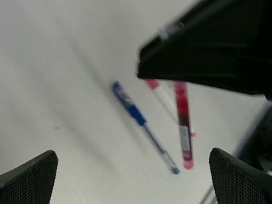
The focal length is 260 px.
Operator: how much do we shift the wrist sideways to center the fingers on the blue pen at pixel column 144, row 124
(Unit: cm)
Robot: 1.5cm right
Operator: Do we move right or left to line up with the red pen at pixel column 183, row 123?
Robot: right
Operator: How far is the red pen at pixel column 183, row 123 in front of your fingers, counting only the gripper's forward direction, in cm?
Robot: about 5.0cm
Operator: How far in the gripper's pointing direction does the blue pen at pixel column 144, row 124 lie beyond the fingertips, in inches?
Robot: about 5.4in
